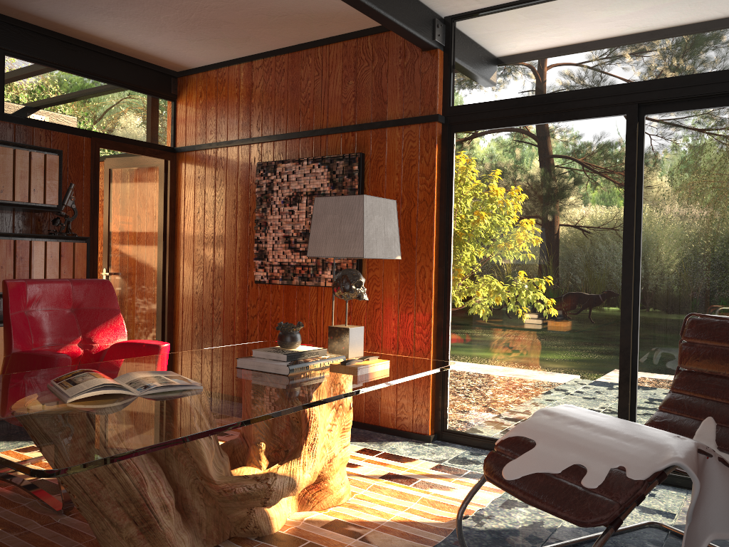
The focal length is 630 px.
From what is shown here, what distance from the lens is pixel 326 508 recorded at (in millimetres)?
2728

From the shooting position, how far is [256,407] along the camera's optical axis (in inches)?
73.4

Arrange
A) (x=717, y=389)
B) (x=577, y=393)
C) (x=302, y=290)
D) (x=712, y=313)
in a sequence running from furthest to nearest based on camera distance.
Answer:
(x=302, y=290) → (x=577, y=393) → (x=712, y=313) → (x=717, y=389)

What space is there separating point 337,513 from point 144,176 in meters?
3.53

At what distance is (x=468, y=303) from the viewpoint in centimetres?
376

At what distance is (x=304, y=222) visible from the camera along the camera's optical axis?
168 inches

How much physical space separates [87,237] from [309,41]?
199 cm

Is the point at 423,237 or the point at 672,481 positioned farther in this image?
the point at 423,237

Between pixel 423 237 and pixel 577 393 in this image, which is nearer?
pixel 577 393

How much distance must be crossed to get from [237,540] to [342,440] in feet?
2.14

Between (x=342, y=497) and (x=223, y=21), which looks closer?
(x=342, y=497)

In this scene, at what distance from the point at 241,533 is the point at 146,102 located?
11.9 ft

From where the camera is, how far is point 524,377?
11.7 feet

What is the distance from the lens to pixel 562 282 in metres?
3.45

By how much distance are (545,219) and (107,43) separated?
3.25m

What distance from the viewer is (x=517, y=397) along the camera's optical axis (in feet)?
11.8

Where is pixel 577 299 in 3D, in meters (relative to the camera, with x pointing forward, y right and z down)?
(3.40, 1.15, 0.14)

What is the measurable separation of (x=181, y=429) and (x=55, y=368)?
1.11m

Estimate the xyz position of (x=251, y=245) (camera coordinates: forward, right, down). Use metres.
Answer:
(4.64, -0.83, -0.21)

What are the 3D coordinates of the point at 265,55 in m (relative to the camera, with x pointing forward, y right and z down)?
(4.55, -0.72, -1.57)

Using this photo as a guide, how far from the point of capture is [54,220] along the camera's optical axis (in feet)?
13.4

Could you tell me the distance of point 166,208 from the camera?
5.13m

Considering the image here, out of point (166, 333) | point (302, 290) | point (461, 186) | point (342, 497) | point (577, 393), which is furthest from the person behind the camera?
point (166, 333)
